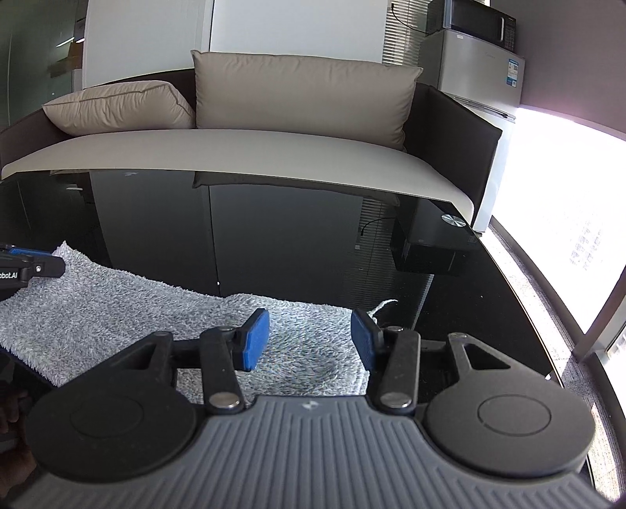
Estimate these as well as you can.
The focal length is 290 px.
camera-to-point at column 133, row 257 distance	247 mm
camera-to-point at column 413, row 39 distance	1356 mm
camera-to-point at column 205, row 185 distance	416 mm
